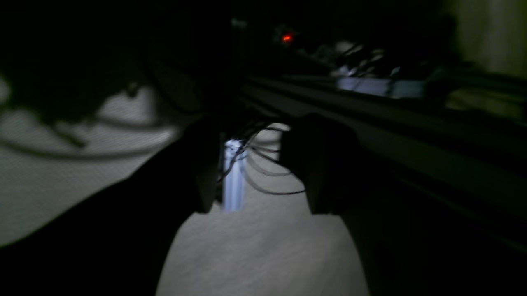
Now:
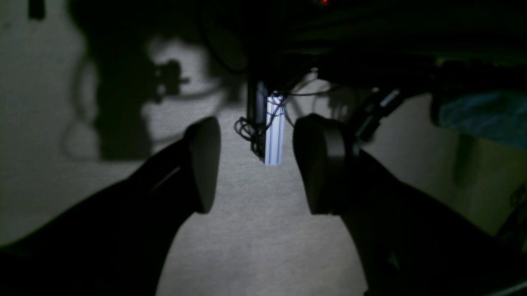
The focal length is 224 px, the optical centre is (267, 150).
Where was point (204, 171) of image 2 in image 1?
on the gripper
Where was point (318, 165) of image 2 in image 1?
on the gripper
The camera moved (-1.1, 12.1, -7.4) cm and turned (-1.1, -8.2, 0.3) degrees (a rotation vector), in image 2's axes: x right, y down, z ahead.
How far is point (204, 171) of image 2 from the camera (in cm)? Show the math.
Same point in image 1: it moves with the camera, so can't triangulate
Depth by eye ≈ 9.1 cm
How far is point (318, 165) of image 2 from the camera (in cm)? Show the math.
Same point in image 1: it moves with the camera, so can't triangulate
Depth by eye ≈ 8.3 cm
